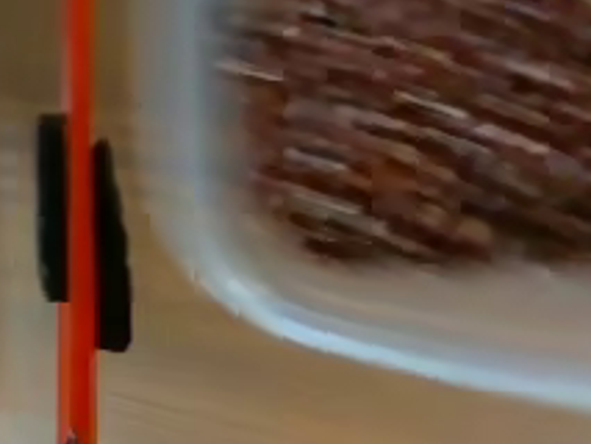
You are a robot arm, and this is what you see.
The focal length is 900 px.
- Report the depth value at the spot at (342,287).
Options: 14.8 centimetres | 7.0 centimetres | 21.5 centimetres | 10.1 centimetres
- 21.5 centimetres
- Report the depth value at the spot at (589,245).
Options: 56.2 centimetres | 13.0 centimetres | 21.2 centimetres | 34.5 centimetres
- 21.2 centimetres
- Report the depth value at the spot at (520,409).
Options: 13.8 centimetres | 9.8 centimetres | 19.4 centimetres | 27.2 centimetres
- 27.2 centimetres
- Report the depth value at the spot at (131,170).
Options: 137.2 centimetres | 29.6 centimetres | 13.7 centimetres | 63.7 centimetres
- 29.6 centimetres
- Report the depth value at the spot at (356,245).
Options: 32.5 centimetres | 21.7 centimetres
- 21.7 centimetres
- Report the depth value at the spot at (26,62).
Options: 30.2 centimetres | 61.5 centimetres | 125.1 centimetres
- 30.2 centimetres
